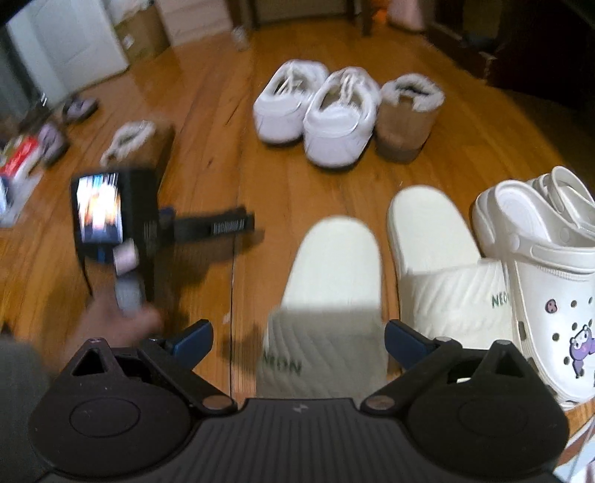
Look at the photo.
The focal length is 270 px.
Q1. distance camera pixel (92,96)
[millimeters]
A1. I'd say 847 millimeters.

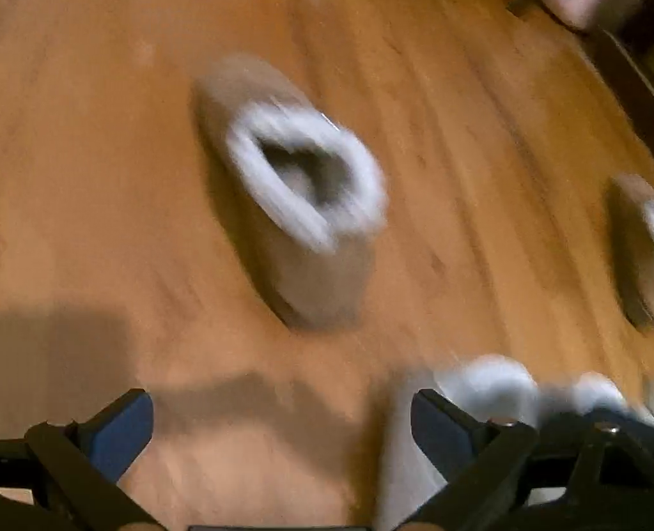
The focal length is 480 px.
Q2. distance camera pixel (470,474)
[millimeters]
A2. I'd say 76 millimeters.

